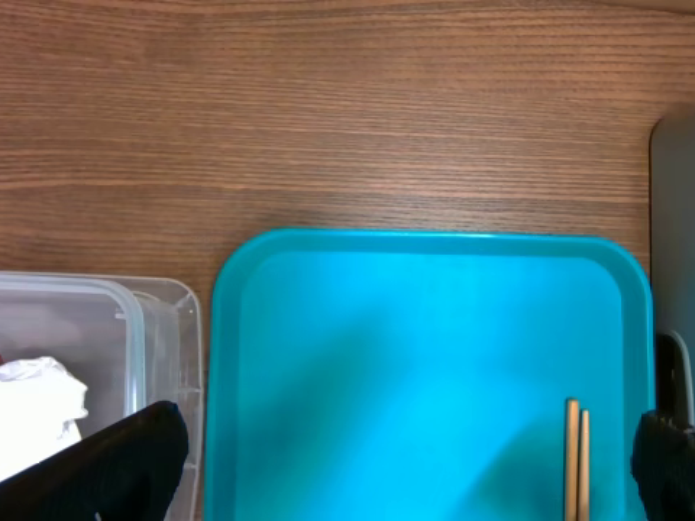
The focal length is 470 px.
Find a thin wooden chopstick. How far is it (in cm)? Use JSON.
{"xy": [572, 427], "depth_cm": 33.0}
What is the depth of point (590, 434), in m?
0.336
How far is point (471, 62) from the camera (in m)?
0.347
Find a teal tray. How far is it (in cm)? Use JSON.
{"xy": [407, 342], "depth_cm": 32.1}
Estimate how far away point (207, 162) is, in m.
0.311
